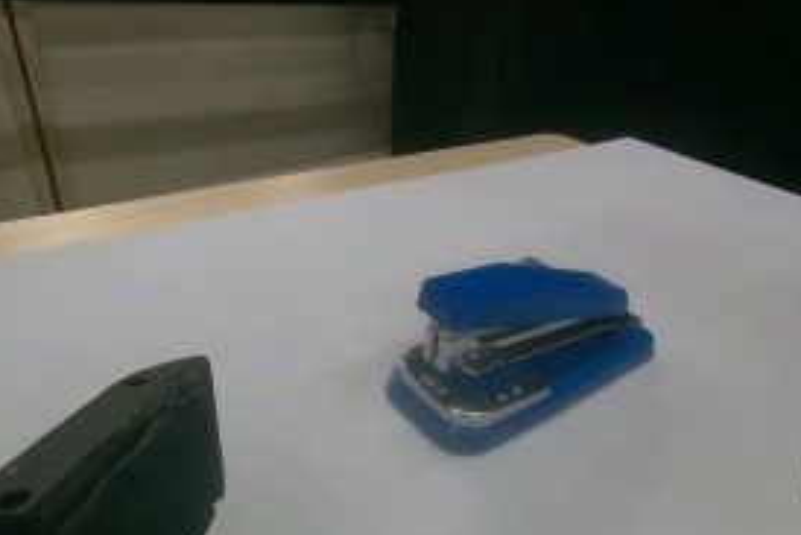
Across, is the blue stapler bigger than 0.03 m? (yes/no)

yes

